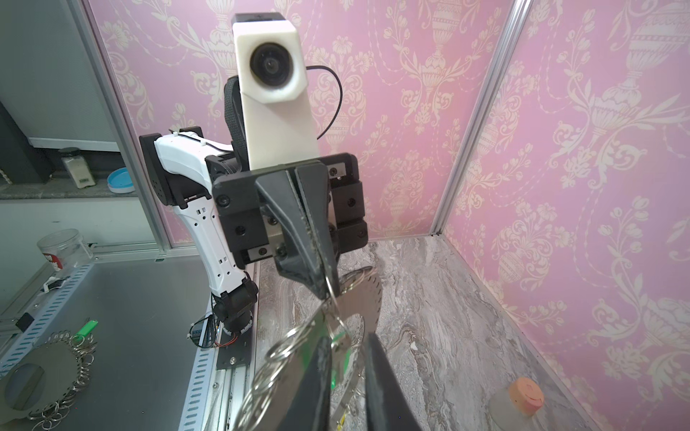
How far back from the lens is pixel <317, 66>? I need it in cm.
61.6 centimeters.
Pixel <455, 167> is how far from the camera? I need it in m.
0.916 meters.
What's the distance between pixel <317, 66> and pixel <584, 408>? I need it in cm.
99.4 centimeters.
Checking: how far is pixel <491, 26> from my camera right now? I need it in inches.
27.2 inches.
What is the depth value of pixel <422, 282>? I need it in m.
0.798 meters.
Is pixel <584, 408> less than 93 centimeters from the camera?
Yes.
